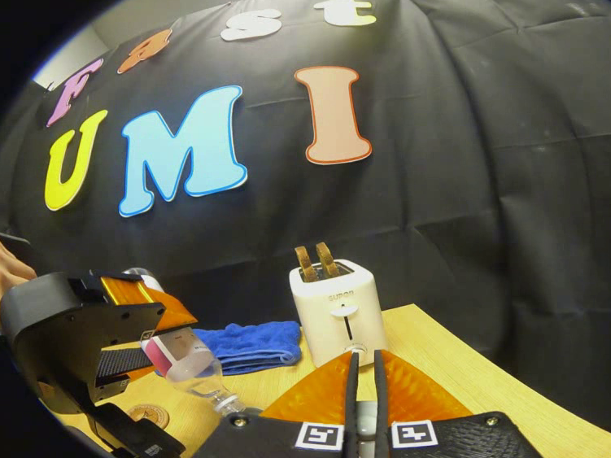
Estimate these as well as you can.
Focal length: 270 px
spatial distance the white toaster @ [338, 310] to the folded blue towel @ [248, 345] ... 223mm
depth reading for the white toaster @ [338, 310] ... 329mm
Euclidean the spot at [178, 261]–the wooden table @ [491, 399] ... 623mm
depth offset the spot at [345, 107] relative to the wooden table @ [491, 399] ... 408mm
camera-to-folded blue towel @ [248, 345] distance ... 434mm
the spot at [526, 268] depth (from camera) ... 351mm
3D dist the spot at [526, 268] to the spot at [381, 130] ... 488mm
